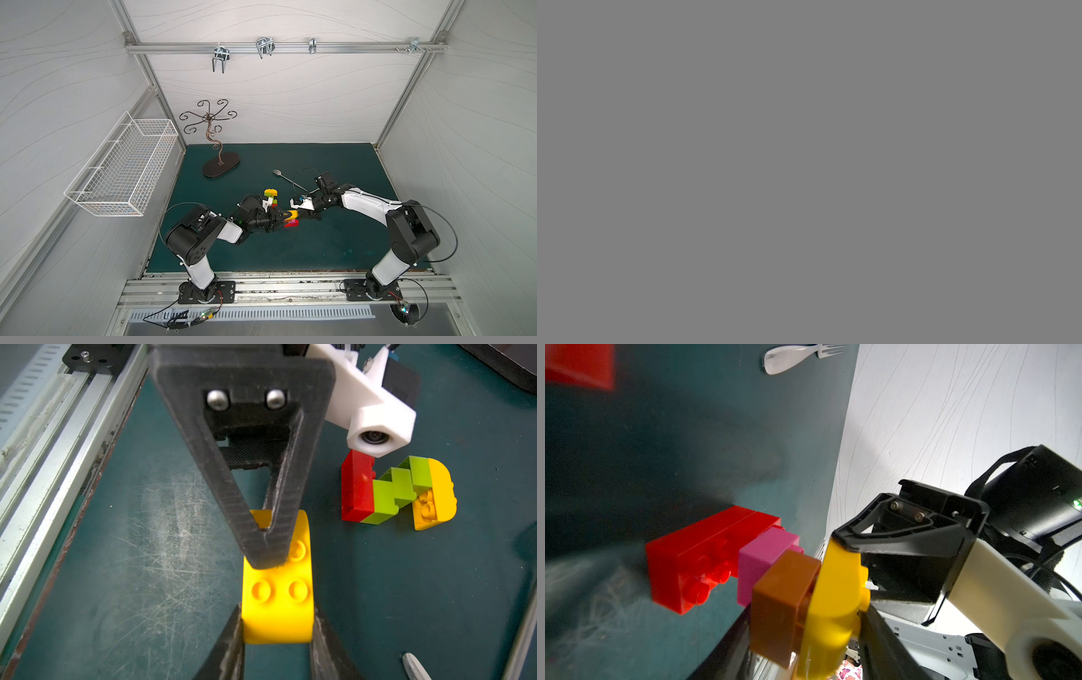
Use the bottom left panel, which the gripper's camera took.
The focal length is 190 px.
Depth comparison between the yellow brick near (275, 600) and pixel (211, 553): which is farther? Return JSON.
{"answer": "pixel (211, 553)"}
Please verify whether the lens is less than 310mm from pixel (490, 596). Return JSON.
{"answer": true}
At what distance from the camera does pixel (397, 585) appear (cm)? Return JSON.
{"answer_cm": 18}
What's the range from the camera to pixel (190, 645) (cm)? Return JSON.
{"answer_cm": 16}
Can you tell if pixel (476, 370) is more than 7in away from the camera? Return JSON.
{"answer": true}
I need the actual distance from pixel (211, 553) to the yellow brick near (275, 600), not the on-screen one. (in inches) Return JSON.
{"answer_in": 5}
